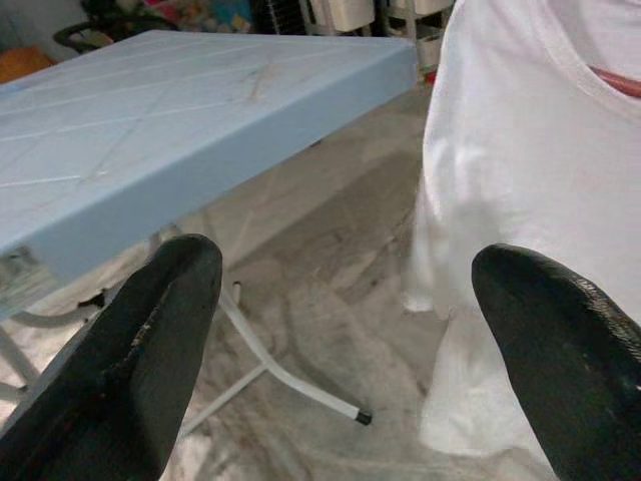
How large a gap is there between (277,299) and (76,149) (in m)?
0.87

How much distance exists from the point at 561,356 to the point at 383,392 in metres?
0.88

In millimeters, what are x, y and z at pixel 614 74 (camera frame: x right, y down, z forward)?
(203, -114, 284)

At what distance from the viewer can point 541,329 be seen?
2.92 inches

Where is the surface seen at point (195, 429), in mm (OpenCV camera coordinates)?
(-291, 436, 922)

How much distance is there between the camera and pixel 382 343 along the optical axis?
98.1cm

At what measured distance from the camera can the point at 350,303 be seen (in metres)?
1.10

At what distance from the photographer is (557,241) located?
0.36 m

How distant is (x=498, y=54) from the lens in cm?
33.4

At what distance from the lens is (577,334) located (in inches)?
2.59

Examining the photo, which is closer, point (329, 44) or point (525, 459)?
point (329, 44)

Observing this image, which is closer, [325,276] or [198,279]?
[198,279]

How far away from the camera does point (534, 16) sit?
29.9 centimetres

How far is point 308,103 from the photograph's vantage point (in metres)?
0.33

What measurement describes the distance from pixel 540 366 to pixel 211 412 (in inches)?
34.95

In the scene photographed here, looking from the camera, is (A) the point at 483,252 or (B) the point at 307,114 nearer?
(A) the point at 483,252

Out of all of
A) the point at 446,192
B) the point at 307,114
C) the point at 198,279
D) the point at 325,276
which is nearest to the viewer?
the point at 198,279

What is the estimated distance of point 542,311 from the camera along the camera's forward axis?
0.07 metres

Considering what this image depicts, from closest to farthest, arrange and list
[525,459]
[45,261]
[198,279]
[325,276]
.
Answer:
[198,279] → [45,261] → [525,459] → [325,276]

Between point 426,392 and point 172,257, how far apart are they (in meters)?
0.89

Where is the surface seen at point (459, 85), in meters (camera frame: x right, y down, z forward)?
(0.121, -0.136, 0.365)

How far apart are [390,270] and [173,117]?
888mm

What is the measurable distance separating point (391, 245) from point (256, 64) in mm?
868
